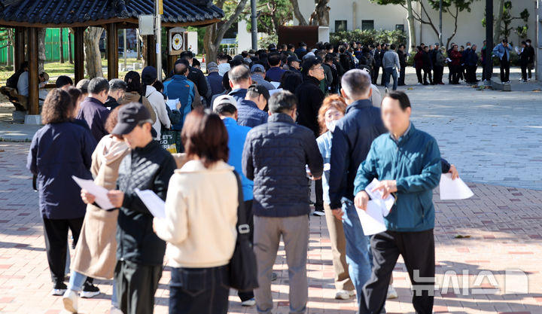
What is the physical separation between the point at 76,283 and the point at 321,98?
440 cm

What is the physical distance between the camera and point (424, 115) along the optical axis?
19969mm

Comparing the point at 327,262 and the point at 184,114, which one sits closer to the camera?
the point at 327,262

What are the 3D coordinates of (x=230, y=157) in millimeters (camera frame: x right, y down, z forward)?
(-302, 6, 6012)

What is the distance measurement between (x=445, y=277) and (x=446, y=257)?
0.72m

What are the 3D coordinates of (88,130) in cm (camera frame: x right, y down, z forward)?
(-145, -21, 635)

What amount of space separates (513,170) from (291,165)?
7.45 metres

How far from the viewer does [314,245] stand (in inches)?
320

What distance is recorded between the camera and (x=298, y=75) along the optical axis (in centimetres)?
1038

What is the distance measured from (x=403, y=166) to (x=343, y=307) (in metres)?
1.70

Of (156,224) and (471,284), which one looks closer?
(156,224)

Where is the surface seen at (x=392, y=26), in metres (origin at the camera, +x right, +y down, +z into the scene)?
(8.64, -9.25, 56.88)

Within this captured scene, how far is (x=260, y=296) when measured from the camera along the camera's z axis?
18.8 feet

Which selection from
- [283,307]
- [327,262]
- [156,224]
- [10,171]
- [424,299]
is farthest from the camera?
[10,171]

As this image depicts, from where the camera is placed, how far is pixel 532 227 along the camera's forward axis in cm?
862

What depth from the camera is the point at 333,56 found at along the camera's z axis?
57.0ft

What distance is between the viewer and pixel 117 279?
4.97m

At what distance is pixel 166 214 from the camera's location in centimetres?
415

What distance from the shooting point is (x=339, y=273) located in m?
6.42

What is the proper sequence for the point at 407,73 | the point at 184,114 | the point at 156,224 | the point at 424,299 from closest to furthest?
the point at 156,224 → the point at 424,299 → the point at 184,114 → the point at 407,73

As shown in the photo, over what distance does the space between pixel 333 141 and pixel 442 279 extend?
1886mm

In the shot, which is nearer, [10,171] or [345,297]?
[345,297]

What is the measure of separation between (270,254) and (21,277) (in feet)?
8.63
